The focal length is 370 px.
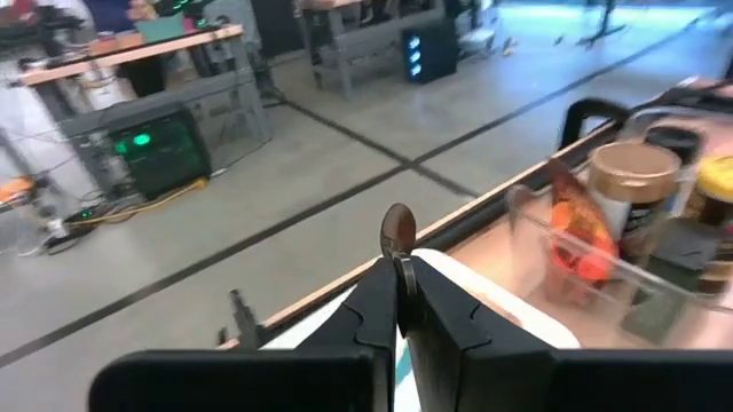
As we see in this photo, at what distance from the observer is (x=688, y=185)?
32.0 cm

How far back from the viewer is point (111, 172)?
2.342 meters

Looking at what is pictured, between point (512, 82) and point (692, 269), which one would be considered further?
point (512, 82)

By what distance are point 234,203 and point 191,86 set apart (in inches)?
35.38

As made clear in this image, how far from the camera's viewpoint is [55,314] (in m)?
1.630

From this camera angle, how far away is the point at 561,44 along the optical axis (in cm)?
399.5

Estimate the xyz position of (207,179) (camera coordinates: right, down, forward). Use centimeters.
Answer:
(-109.0, -20.9, 250.2)

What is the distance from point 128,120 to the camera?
2.177m

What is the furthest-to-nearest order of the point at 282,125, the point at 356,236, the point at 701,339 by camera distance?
the point at 282,125, the point at 356,236, the point at 701,339

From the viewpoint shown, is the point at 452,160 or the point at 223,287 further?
the point at 452,160

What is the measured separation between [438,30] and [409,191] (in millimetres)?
2141

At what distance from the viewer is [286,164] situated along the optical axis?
2552mm

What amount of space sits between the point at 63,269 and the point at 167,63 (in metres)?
1.925

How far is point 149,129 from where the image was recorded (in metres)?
2.228

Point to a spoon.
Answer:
(399,234)

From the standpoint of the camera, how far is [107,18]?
248.5cm

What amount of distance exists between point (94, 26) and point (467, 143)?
8.613 feet

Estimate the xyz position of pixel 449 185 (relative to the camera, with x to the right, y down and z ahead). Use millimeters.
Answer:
(449, -134, 2070)
